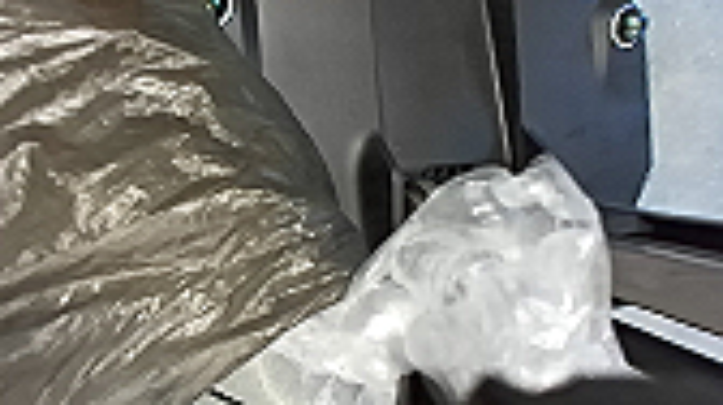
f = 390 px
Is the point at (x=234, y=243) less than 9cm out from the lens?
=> No
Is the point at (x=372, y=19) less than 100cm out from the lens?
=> Yes
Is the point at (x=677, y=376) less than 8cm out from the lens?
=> No
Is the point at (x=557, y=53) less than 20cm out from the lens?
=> No
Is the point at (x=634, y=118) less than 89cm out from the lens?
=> Yes
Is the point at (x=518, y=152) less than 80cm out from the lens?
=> Yes
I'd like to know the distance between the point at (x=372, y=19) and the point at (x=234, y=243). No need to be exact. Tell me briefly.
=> approx 42cm
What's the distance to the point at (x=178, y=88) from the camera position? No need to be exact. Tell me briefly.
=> 14cm from the camera.
